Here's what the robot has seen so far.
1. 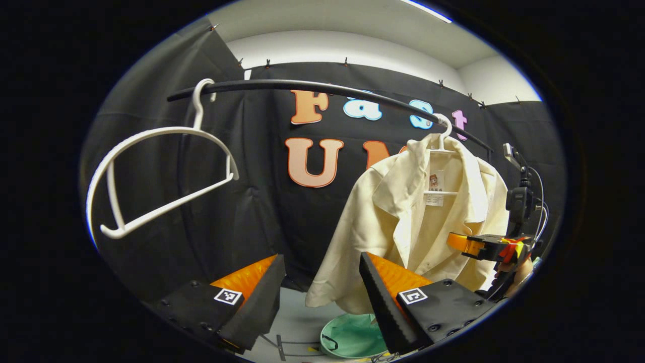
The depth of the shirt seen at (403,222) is 28 cm.
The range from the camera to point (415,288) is 6 cm.
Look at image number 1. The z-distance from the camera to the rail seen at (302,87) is 20 cm.
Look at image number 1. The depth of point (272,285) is 9 cm.
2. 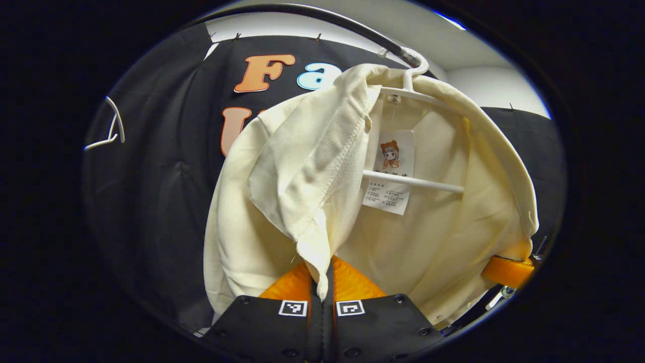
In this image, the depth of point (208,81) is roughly 57 cm.
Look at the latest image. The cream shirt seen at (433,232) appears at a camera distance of 13 cm.
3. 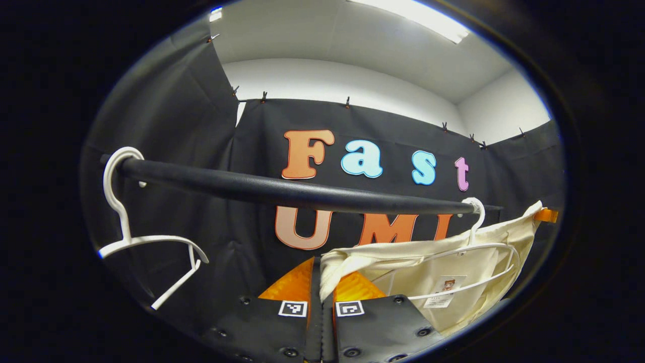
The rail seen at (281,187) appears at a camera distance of 10 cm.
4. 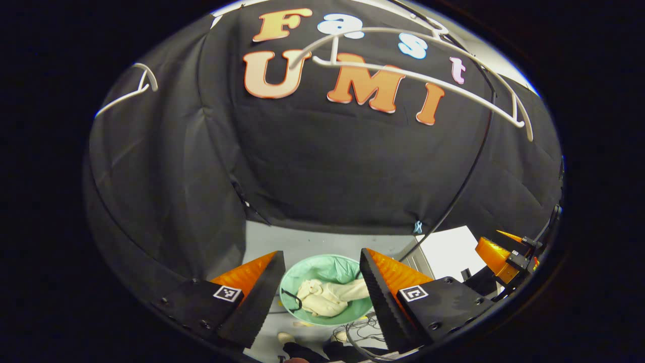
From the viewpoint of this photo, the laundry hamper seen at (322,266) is 66 cm away.
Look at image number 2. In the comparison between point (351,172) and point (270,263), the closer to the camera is point (351,172).
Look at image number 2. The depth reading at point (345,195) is 12 cm.
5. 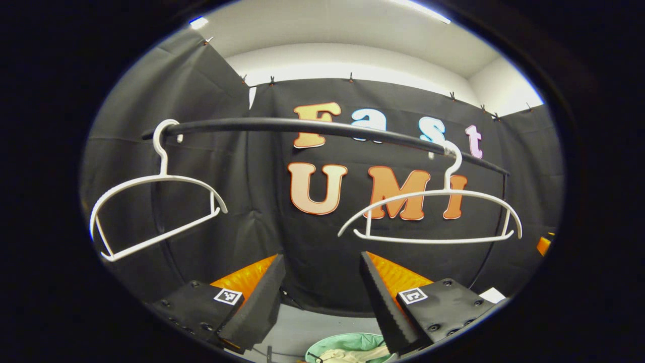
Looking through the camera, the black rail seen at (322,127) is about 19 cm away.
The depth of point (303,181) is 93 cm.
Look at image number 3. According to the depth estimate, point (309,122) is 95 cm from the camera.
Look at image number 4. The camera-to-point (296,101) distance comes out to 69 cm.
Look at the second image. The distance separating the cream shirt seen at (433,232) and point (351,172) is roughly 11 cm.
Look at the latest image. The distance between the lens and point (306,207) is 94 cm.
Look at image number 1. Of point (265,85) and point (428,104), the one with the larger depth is point (428,104).
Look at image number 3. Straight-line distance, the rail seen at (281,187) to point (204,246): 80 cm.
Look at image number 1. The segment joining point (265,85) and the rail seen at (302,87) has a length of 6 cm.
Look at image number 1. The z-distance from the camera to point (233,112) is 80 cm.
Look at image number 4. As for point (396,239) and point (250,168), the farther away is point (396,239).
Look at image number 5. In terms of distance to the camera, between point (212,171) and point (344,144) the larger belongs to point (344,144).
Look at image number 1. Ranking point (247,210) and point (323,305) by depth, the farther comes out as point (247,210).
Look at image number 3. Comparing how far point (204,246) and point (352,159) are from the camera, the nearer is point (204,246).
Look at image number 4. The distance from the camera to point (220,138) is 80 cm.
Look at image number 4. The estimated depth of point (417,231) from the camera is 144 cm.
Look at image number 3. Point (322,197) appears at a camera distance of 11 cm.
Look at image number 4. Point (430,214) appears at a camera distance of 132 cm.
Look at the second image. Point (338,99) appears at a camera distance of 11 cm.
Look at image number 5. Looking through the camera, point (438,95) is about 79 cm away.
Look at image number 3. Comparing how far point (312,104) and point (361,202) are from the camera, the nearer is point (361,202).
